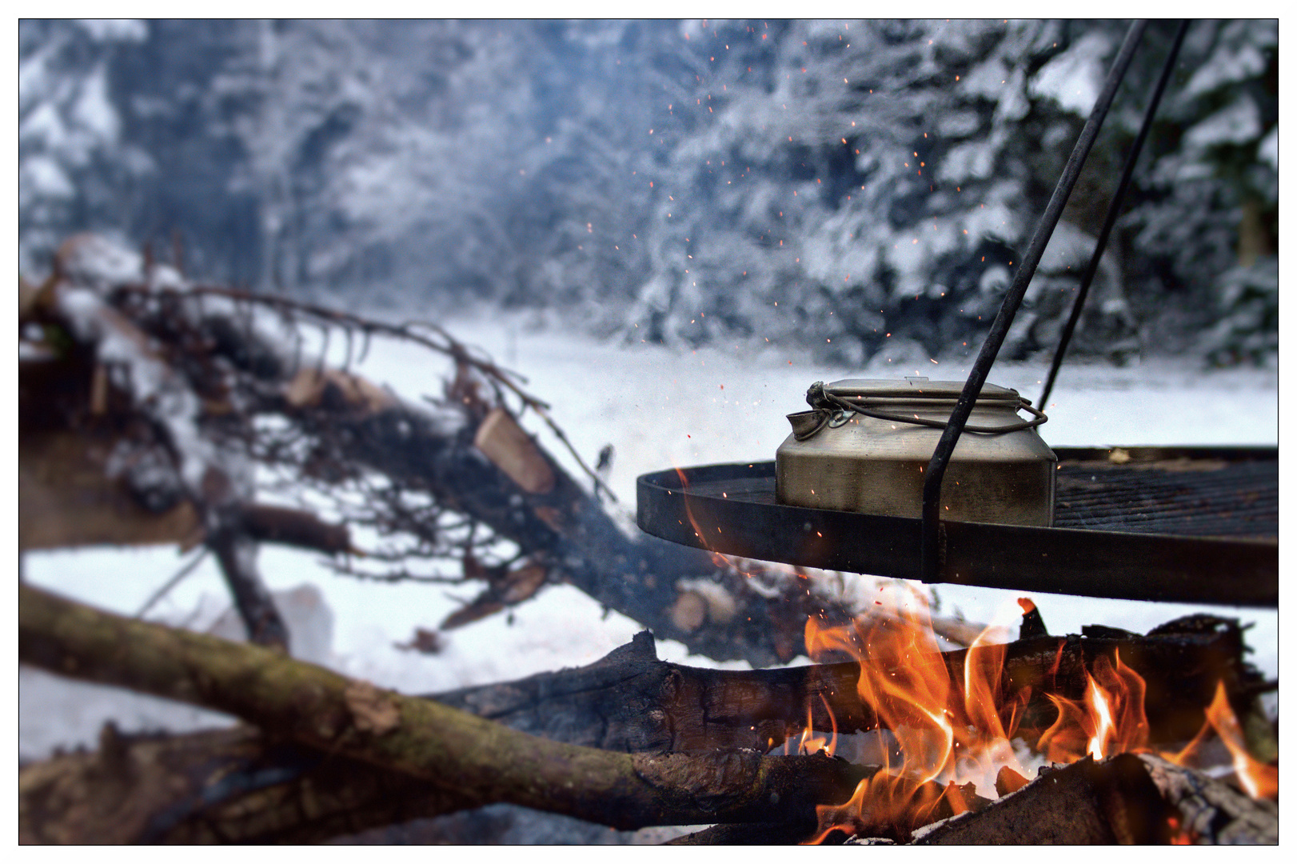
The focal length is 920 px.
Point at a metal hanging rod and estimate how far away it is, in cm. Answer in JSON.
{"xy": [1013, 305], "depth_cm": 50.8}
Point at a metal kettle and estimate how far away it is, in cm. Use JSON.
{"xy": [900, 446], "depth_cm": 55.4}
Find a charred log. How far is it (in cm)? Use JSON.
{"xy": [427, 730], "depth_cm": 68.2}
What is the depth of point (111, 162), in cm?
75.5
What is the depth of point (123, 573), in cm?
75.9
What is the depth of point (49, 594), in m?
0.740
